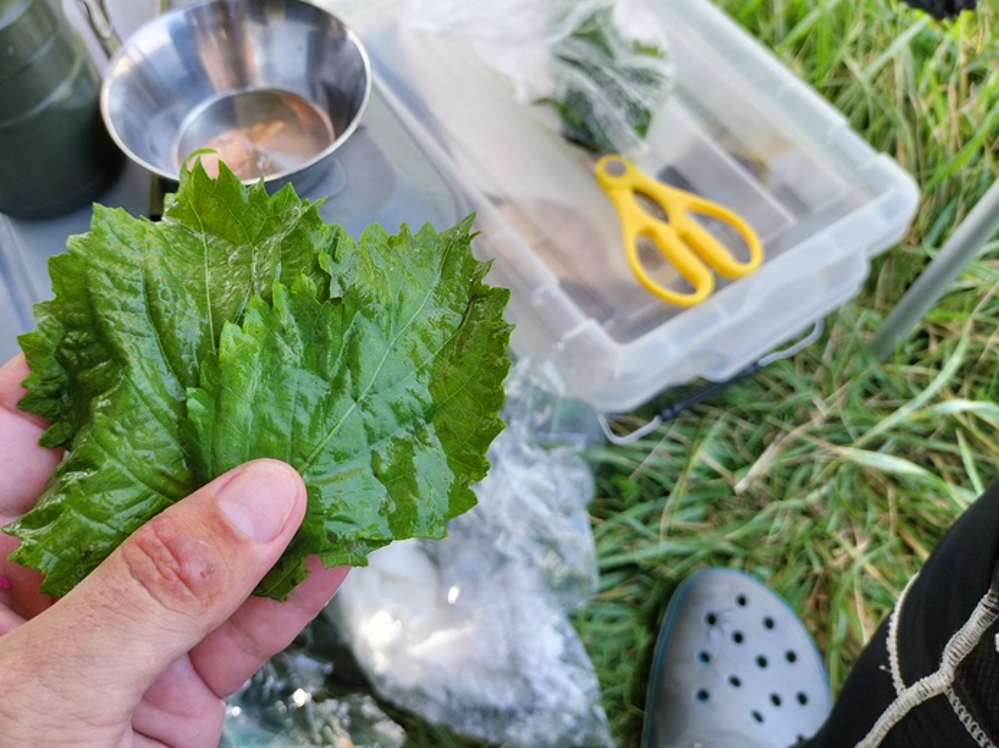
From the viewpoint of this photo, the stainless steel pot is 0.574 m away.
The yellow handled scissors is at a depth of 0.617 m.
